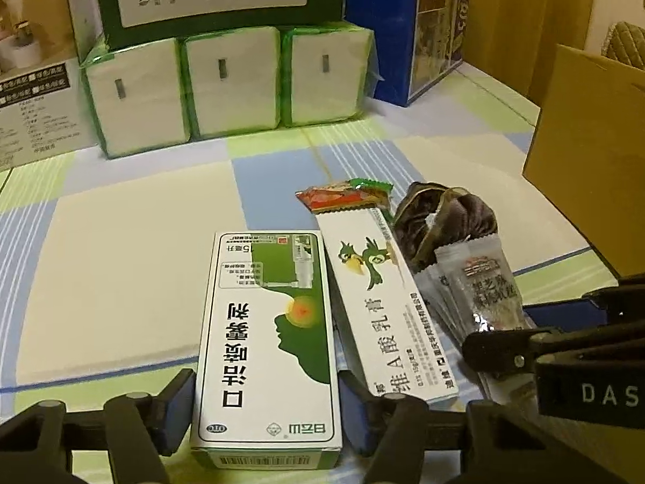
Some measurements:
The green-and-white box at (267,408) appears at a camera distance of 5.5 inches.
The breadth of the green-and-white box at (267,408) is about 2.1 inches.
